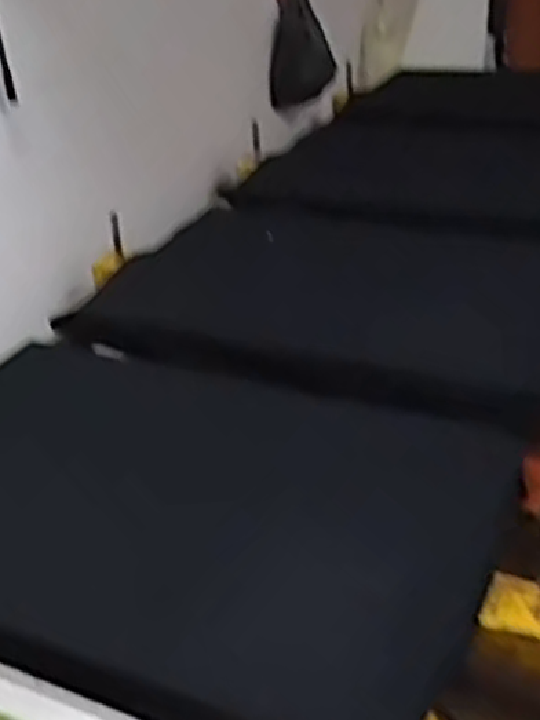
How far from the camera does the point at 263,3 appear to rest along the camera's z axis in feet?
6.163

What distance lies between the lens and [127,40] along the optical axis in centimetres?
164.1

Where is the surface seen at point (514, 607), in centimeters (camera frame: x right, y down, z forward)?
(19.9, 20.2, 82.9)

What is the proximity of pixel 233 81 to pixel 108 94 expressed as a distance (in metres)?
0.292

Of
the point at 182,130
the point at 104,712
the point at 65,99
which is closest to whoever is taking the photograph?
the point at 104,712

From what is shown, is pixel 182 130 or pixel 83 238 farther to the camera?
pixel 182 130

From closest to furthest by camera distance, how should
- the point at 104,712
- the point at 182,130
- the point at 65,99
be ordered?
1. the point at 104,712
2. the point at 65,99
3. the point at 182,130

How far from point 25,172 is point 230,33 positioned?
2.020 feet

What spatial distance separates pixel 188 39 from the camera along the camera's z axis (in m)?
1.731

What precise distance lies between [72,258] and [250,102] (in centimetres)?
60.9

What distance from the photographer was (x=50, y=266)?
1386 millimetres

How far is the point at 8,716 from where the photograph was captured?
2.255 feet

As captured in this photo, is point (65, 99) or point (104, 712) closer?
point (104, 712)

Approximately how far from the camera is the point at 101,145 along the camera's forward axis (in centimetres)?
148.6

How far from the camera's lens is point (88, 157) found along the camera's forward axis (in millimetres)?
1448

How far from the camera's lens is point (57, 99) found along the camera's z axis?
1386 mm

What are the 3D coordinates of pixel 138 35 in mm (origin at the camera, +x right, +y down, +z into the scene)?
(-226, -560, 1654)

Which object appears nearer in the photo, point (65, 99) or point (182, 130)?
point (65, 99)

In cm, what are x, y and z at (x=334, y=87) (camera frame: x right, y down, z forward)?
(13.8, -59.1, 211.0)

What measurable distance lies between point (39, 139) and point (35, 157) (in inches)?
1.05

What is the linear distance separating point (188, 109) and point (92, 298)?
1.588 ft

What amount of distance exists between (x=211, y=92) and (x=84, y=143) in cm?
39.5

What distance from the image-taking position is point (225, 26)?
1778mm
